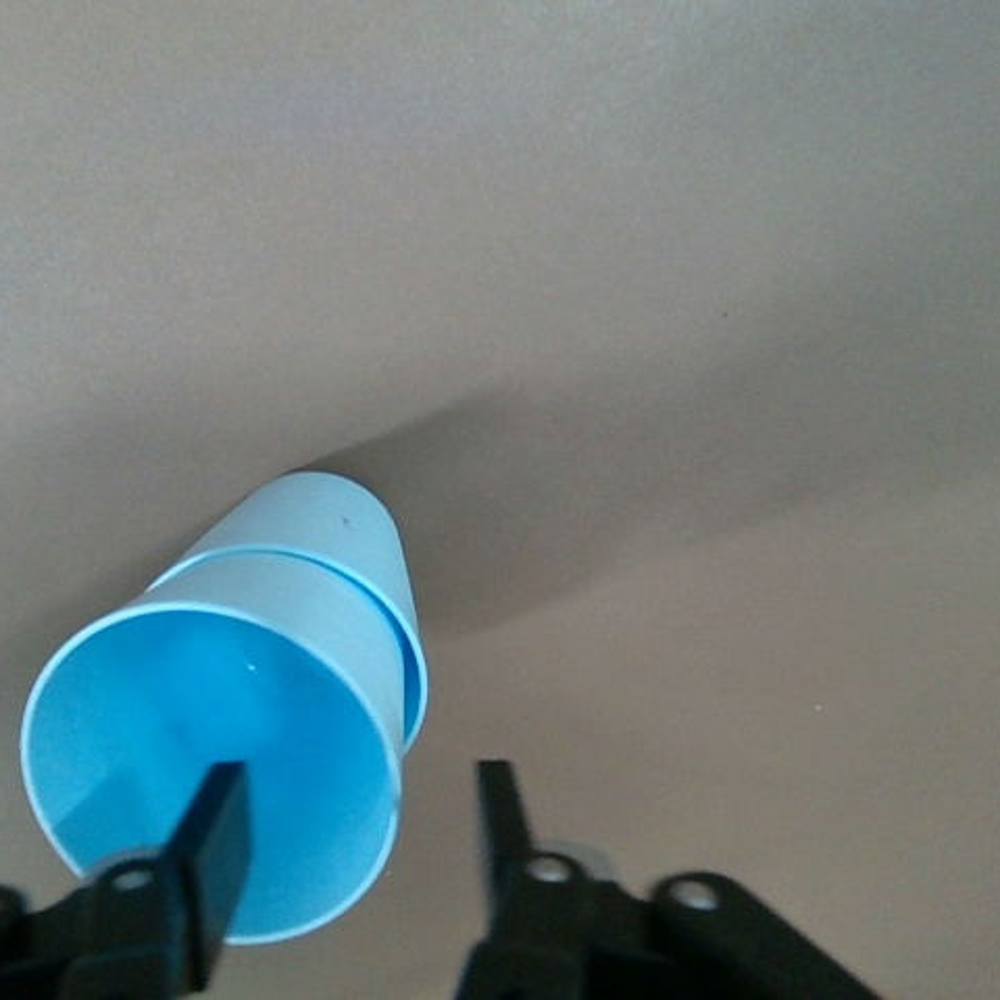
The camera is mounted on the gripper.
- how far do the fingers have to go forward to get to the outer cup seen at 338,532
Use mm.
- Roughly 41mm.
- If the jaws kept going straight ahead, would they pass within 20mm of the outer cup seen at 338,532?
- No.
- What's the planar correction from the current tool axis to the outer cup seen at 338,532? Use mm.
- Left by 8mm / up by 48mm.
